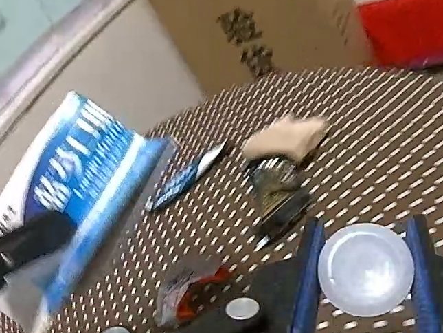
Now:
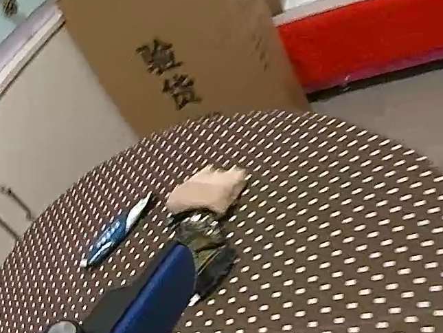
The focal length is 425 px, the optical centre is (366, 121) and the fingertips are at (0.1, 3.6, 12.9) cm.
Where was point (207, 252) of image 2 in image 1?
[279, 196]
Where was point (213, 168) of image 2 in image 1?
[293, 118]
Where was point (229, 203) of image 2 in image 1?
[308, 151]
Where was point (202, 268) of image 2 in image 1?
[272, 212]
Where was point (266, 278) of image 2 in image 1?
[341, 224]
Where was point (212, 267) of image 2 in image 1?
[284, 211]
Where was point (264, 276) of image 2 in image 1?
[339, 223]
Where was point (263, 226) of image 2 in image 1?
[341, 174]
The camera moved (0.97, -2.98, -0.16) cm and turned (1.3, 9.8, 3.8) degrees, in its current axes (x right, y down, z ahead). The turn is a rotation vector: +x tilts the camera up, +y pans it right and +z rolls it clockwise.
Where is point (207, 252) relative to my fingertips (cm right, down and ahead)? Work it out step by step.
Same point in image 1: (279, 196)
Lens distortion: too large to triangulate
Depth by eye ≈ 27.6 cm
Right of the camera ≈ -11.3 cm
Down from the camera ≈ 9.3 cm
Offset = (right, down, depth) - fingertips = (-11.3, 9.3, 27.6) - (0.1, 3.6, 12.9) = (-11.4, 5.7, 14.7) cm
Would the fingertips close on that exact spot? no
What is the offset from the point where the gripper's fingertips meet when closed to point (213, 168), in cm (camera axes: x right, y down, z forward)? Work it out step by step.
Same point in image 1: (293, 118)
Lens distortion: too large to triangulate
Depth by eye ≈ 35.3 cm
Right of the camera ≈ -13.4 cm
Down from the camera ≈ 4.2 cm
Offset = (right, down, depth) - fingertips = (-13.4, 4.2, 35.3) - (0.1, 3.6, 12.9) = (-13.5, 0.6, 22.4) cm
Would the fingertips close on that exact spot? no
